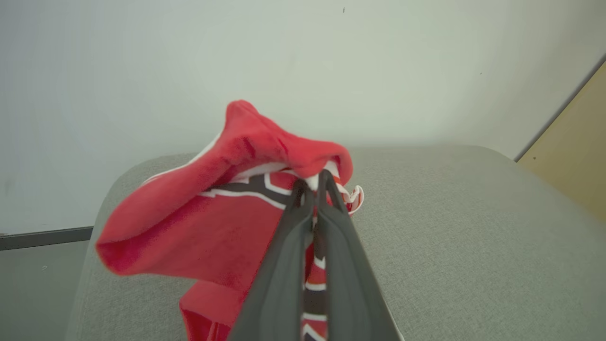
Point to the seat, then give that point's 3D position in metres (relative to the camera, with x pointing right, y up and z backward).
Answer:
(473, 246), at (0.255, -0.120, -0.345)

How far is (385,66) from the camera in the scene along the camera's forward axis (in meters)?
0.458

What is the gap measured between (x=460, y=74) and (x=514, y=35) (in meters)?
0.121

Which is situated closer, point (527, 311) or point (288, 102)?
point (527, 311)

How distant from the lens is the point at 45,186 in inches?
17.86

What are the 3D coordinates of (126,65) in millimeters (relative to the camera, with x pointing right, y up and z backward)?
(-274, 157, -351)

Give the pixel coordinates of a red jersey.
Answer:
(213, 227)

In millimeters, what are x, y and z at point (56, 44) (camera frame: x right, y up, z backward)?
(-346, 171, -305)

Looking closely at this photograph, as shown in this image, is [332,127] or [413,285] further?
[332,127]

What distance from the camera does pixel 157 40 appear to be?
1.113ft

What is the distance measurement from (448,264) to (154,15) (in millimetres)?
529

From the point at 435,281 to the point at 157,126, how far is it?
51.2cm

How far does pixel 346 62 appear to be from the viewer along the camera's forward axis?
43.7 cm

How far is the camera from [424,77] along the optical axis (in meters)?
0.500

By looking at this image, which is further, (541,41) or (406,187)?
(541,41)

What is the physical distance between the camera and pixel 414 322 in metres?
0.241

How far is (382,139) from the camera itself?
0.601 m

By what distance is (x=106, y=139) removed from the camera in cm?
42.6

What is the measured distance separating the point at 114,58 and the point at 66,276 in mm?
430
